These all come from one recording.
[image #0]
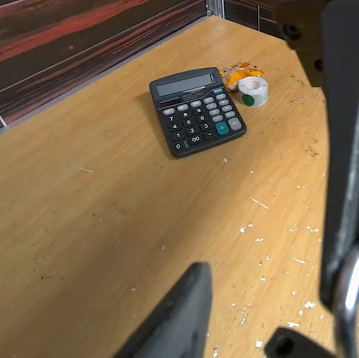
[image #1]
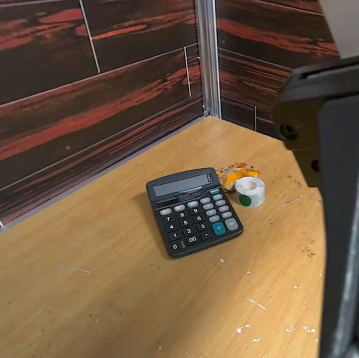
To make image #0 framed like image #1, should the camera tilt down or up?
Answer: up
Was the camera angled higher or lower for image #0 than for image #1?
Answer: lower
